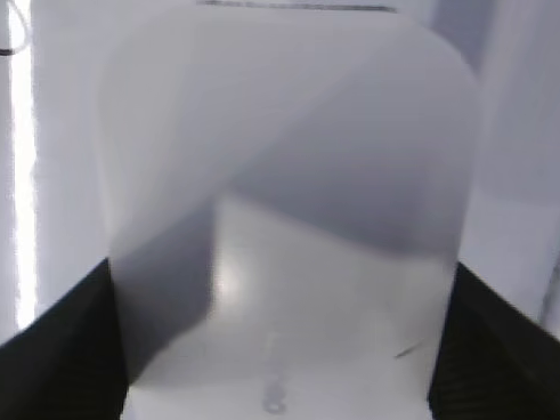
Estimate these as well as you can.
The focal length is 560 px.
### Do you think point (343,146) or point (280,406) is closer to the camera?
point (343,146)

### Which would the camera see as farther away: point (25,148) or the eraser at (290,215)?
point (25,148)

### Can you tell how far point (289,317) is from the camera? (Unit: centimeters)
10.3 centimetres

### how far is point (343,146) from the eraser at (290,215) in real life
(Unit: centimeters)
1.5 centimetres

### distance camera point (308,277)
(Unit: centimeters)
10.0 centimetres

